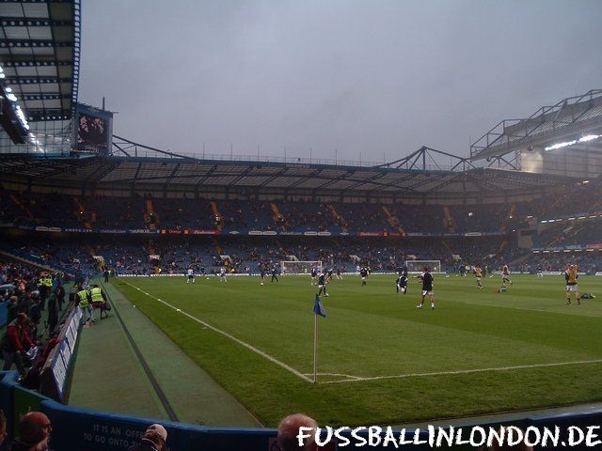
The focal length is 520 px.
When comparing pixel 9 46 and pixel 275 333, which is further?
pixel 9 46

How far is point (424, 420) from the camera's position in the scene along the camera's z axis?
838cm

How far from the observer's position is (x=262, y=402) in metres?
9.45

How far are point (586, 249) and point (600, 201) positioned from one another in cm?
1009

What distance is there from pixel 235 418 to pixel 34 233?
71.4 metres

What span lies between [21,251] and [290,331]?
5441 cm

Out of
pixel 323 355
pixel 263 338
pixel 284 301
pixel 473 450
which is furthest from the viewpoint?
pixel 284 301

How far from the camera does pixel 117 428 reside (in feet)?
21.9

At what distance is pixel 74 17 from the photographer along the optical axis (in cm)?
2997

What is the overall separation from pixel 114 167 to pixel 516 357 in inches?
2387

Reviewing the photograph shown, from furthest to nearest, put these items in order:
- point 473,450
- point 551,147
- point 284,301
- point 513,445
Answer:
point 551,147
point 284,301
point 473,450
point 513,445

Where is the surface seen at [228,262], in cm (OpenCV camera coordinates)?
(-1039, 529, 7481)

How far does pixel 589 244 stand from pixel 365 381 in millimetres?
71851

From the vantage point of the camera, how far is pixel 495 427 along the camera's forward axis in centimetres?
625

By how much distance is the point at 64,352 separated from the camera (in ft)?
39.1

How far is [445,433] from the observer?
604 cm

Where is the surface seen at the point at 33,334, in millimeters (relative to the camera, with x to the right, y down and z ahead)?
(-7702, 3154, 15109)

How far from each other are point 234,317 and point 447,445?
16.6 m

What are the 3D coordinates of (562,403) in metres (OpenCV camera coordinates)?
(4.61, 3.15, 9.28)

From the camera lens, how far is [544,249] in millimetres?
78688

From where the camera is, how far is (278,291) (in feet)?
121

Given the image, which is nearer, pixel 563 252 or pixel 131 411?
pixel 131 411

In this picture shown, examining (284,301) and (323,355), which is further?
(284,301)
